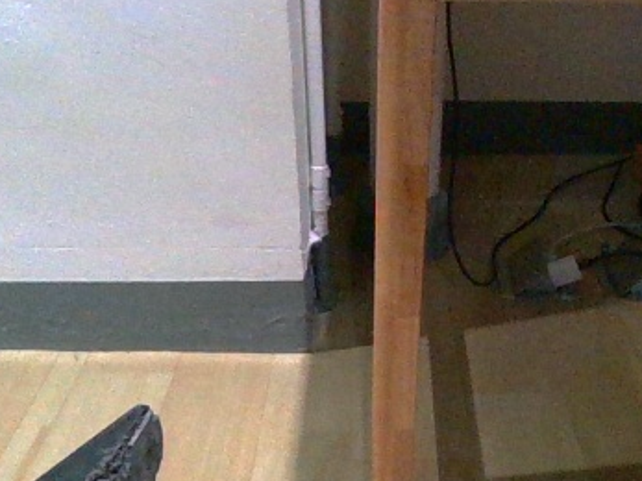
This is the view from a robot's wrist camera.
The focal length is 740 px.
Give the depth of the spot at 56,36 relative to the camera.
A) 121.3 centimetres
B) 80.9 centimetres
B) 80.9 centimetres
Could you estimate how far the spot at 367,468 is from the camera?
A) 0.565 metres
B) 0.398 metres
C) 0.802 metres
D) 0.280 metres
C) 0.802 metres
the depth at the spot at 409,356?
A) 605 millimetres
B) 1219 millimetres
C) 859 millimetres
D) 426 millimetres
A) 605 millimetres
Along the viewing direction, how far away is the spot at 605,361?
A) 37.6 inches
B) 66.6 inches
A) 37.6 inches
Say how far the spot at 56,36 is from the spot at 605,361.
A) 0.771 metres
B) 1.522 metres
A) 0.771 metres
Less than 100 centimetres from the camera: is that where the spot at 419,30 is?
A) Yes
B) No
A) Yes
